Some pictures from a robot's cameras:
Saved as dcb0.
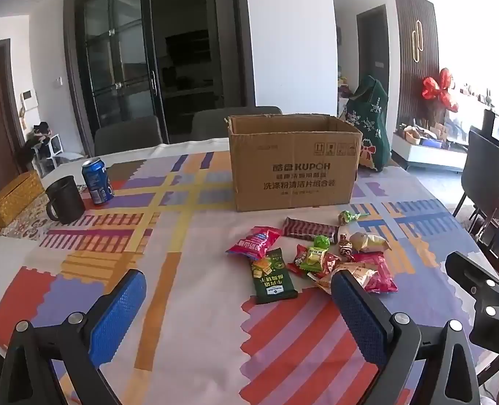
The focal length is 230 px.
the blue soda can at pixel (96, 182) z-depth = 43.7 cm.
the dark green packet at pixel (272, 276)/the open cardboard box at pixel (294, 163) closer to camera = The dark green packet.
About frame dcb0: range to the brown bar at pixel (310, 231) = 35.0 cm.
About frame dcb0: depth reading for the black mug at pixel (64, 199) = 38.6 cm.
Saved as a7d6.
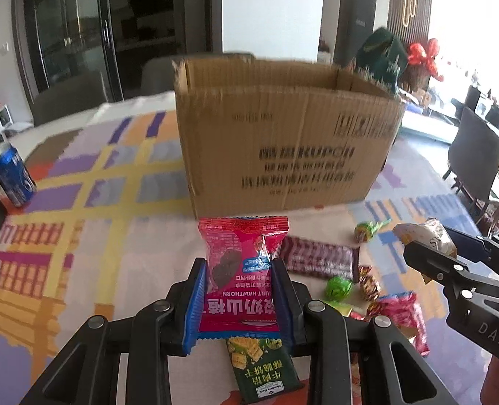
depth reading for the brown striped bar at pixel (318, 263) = 21.1 cm.
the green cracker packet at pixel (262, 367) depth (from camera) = 13.9 cm.
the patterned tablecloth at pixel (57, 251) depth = 20.2 cm.
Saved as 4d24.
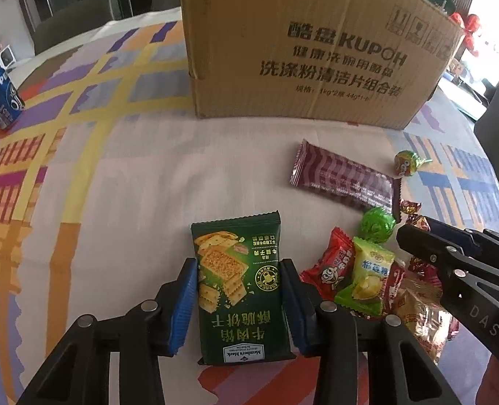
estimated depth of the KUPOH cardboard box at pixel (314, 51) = 12.6 cm.
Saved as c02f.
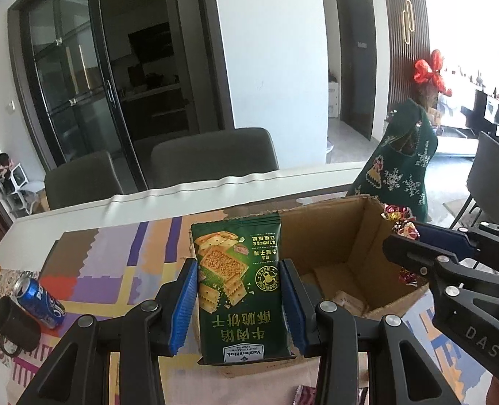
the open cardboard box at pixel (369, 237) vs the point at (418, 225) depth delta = 15.7 cm.
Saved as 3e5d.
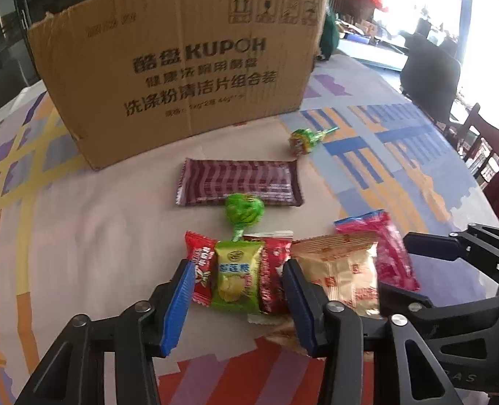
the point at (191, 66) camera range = 13.9 cm.
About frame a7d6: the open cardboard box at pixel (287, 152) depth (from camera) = 19.9 cm.
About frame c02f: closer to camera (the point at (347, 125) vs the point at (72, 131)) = The point at (72, 131).
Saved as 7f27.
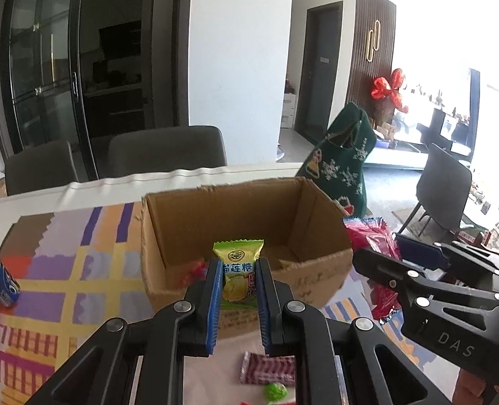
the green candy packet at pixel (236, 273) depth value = 12.0 cm.
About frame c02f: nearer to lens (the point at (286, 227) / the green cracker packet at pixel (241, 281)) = The green cracker packet at pixel (241, 281).
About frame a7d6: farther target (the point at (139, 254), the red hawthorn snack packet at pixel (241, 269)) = The point at (139, 254).
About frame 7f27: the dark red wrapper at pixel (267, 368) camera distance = 22.4 cm.
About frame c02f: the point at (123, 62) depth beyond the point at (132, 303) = 217.7 cm.
